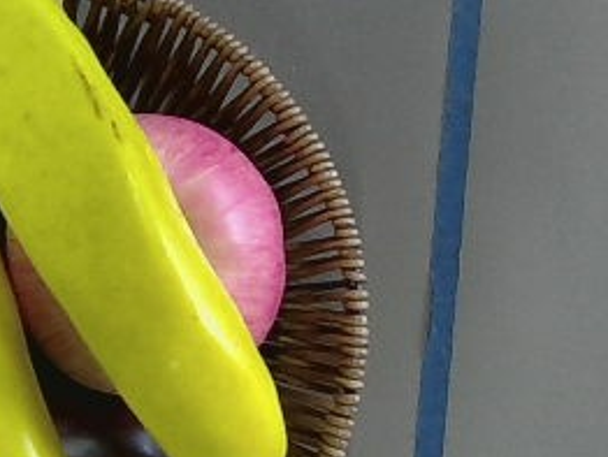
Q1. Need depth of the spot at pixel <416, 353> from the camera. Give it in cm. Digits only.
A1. 37.0

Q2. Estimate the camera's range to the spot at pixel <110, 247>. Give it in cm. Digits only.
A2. 25.1

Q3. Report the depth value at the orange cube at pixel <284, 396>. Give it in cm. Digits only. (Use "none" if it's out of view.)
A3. none

